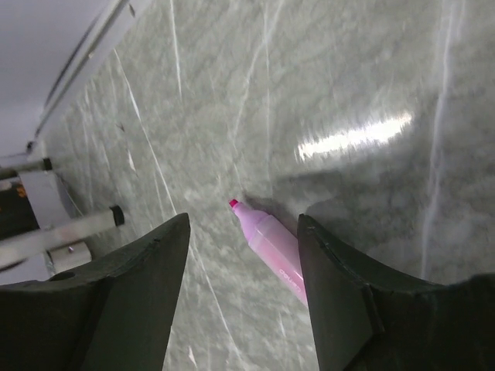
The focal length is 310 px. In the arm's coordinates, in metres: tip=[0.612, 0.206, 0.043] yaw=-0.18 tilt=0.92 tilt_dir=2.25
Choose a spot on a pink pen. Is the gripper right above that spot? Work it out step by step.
Pink pen: at (274, 243)
Going straight down, the gripper lands at: (261, 213)
Error right in the picture ≈ 0.012 m
Error up in the picture ≈ -0.011 m
Picture right, in the arm's axes = (cos(yaw), sin(yaw)) = (cos(-0.18), sin(-0.18)) = (0.984, -0.179)
Picture up, in the arm's axes = (-sin(yaw), cos(yaw)) = (0.179, 0.984)
Move = error right * picture right + error up * picture up = 0.012 * (0.984, -0.179) + (-0.011) * (0.179, 0.984) = (0.010, -0.013) m
Goal = tip + move = (0.612, 0.206) + (0.010, -0.013) = (0.622, 0.193) m
Distance to move = sqrt(0.010^2 + (-0.013)^2) = 0.016 m
Lined up (within 0.02 m)? 0.016 < 0.02, so yes
